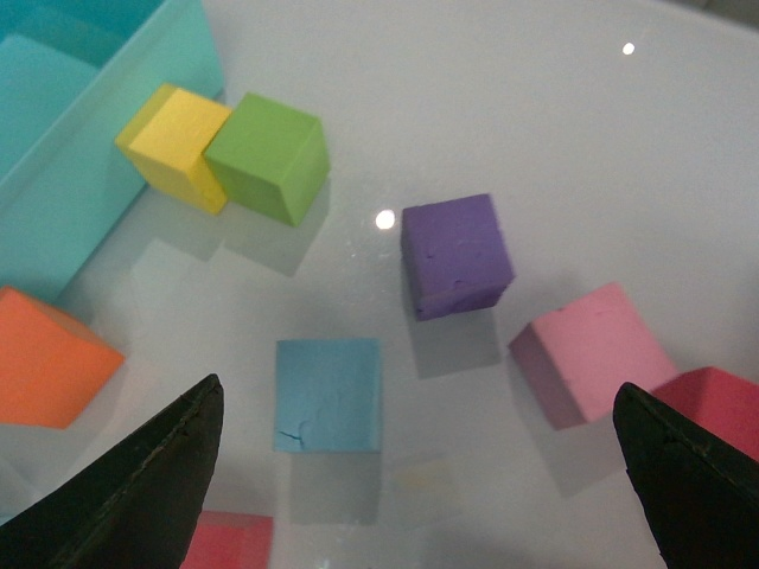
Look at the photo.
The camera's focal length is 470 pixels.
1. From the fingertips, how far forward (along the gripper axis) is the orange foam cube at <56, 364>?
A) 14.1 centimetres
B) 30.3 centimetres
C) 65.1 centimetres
A)
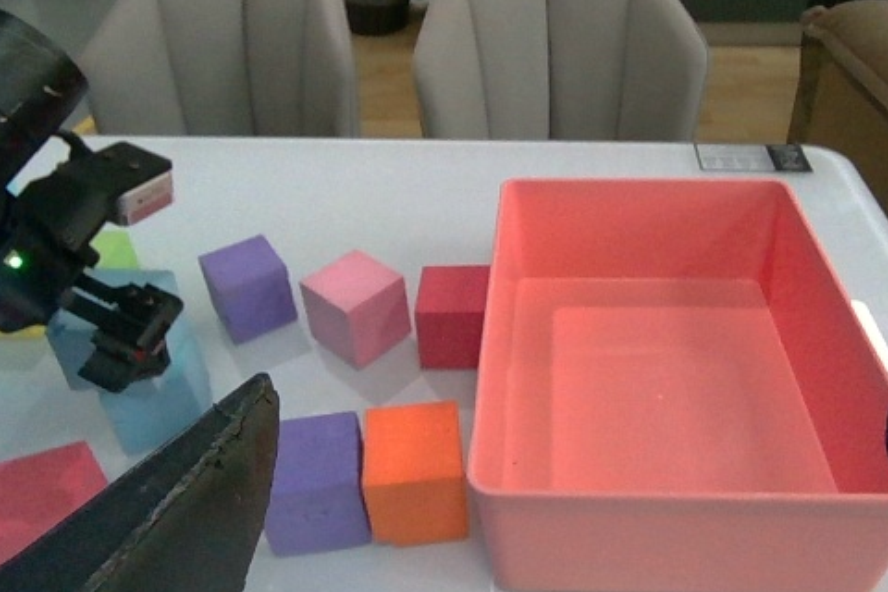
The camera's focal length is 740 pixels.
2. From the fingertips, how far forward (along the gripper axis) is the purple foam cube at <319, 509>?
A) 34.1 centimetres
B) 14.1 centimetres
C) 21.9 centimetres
C)
